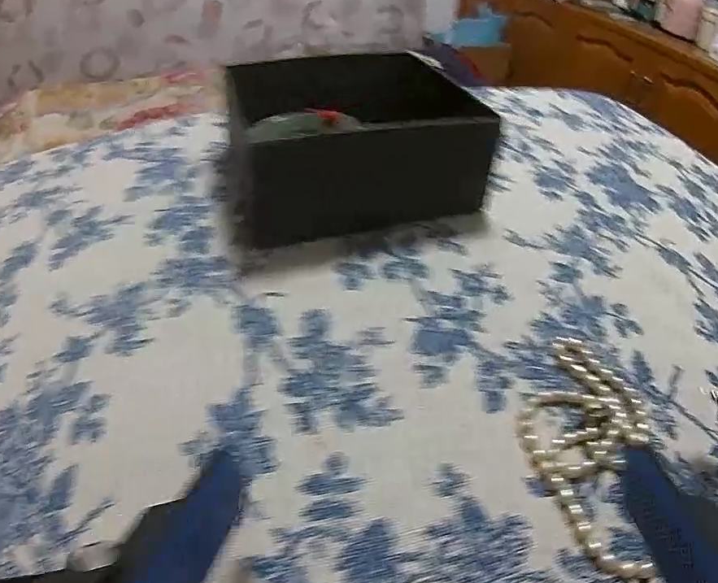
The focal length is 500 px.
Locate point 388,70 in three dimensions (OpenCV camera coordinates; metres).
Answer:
(0.016, -0.151, 0.319)

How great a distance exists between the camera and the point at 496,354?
19.3 centimetres

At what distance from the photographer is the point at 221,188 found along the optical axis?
0.927ft

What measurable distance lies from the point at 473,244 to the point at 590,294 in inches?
2.52

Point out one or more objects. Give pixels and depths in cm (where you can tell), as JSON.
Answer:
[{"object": "blue-flowered bedspread", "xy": [352, 347], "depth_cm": 19.5}, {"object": "pearl necklace", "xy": [585, 453]}, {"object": "black box", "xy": [357, 142], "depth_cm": 21.6}, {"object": "wooden dresser", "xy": [678, 70], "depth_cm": 114.0}]

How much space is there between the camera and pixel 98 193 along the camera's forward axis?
11.06 inches

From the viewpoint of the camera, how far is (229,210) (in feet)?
0.869

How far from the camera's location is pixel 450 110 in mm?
279

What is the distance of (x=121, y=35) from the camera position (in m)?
1.661

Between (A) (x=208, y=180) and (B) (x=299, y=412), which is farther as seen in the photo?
(A) (x=208, y=180)

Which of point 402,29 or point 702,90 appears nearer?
point 702,90

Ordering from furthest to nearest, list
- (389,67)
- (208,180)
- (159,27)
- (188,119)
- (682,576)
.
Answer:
(159,27) → (188,119) → (389,67) → (208,180) → (682,576)

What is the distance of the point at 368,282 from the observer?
22.3 cm

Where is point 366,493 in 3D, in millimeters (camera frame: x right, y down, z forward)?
(1, 63, 148)

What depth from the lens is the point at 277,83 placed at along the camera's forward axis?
0.302m

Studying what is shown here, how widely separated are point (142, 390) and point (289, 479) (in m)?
0.068

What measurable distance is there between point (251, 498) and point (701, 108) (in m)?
1.490

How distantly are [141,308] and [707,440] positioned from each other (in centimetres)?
24.6
